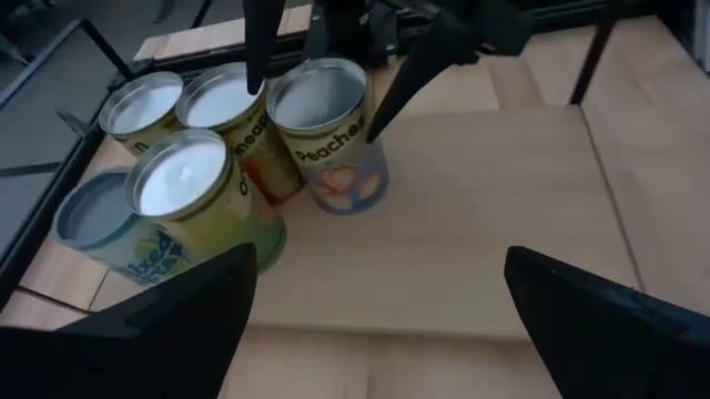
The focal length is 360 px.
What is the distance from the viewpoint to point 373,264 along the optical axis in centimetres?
27.9

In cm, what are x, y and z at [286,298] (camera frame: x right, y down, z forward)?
(-5.5, 7.3, 27.6)

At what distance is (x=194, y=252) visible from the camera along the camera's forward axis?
0.249m

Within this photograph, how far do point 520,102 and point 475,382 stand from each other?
0.293 metres

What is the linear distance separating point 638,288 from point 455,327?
0.121 m

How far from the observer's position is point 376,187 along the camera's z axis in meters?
0.297

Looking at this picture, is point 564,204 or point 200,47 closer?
point 564,204

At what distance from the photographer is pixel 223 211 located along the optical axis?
225mm

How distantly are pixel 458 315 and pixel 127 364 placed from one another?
0.223 meters

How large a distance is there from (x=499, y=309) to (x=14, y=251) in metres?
0.509

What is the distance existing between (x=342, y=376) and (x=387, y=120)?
194 mm

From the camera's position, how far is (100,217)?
24.9 centimetres

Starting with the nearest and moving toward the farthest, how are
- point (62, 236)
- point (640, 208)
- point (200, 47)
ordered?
point (62, 236) → point (640, 208) → point (200, 47)

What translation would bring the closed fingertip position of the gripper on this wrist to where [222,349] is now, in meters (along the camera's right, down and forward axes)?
(-0.042, 0.015, -0.026)

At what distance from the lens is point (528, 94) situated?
15.73 inches

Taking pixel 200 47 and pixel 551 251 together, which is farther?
pixel 200 47

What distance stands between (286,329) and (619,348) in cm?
27.3

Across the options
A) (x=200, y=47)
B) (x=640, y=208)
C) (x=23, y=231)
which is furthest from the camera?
(x=200, y=47)

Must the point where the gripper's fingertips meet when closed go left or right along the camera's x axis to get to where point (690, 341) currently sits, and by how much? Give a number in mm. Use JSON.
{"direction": "right", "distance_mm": 43}

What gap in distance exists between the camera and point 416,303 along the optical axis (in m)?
0.255

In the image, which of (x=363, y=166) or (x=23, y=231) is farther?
(x=23, y=231)

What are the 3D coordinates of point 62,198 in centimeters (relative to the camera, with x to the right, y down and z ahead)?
(-37.9, -0.6, 45.7)

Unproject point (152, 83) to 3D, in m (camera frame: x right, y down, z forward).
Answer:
(-0.170, -0.100, 0.296)

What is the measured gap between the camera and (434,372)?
26.3 centimetres

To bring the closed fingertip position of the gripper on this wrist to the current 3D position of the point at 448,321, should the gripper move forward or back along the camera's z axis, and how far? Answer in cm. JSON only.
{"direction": "forward", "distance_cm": 13.3}

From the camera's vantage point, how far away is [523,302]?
9.9 centimetres

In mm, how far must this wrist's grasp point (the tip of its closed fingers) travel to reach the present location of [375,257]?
174
